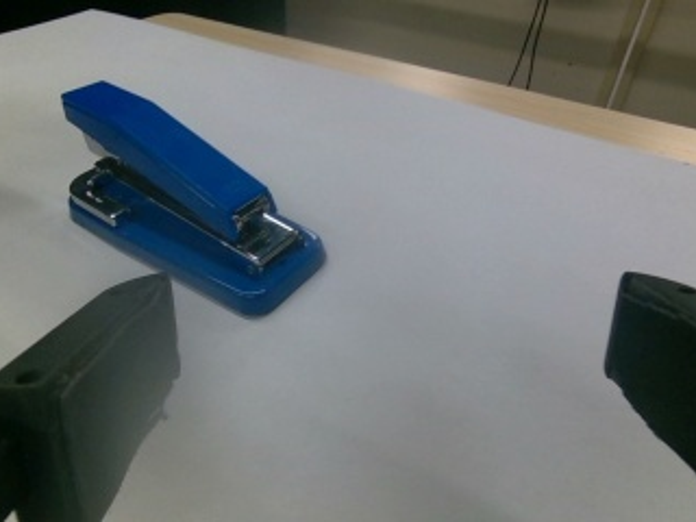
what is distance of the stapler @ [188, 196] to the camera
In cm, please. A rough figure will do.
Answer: 19 centimetres
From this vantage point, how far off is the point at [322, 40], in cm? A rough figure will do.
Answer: 158 centimetres
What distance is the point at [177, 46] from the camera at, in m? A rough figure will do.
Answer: 0.43 metres
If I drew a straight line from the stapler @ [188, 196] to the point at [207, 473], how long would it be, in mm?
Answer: 104 millimetres
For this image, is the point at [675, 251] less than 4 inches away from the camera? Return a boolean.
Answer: False
